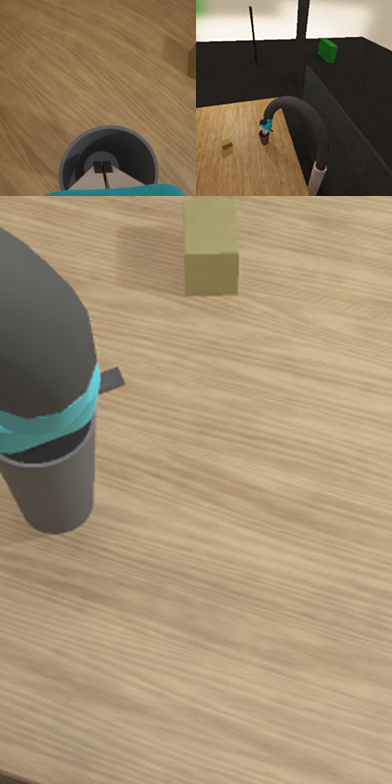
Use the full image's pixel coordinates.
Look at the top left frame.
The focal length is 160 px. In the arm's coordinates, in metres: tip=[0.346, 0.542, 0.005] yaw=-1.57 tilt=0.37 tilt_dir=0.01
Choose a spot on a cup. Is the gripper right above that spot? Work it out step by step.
Cup: at (111, 149)
Going straight down, the gripper lands at: (97, 166)
Offset right in the image ≈ 0.017 m
Offset up in the image ≈ 0.023 m
Image right, in the arm's axes = (cos(yaw), sin(yaw)) = (cos(-1.57), sin(-1.57)) = (0.001, -1.000)
Image up, in the arm's axes = (-sin(yaw), cos(yaw)) = (1.000, 0.001)
Move = offset right · image right + offset up · image up = 0.017 · (0.001, -1.000) + 0.023 · (1.000, 0.001) = (0.023, -0.017) m
Target = tip + move = (0.346, 0.542) + (0.023, -0.017) = (0.369, 0.525) m
Distance to move = √(0.023² + (-0.017)²) = 0.029 m
Lined up (within 0.02 m)? 0.029 ≥ 0.02, so no
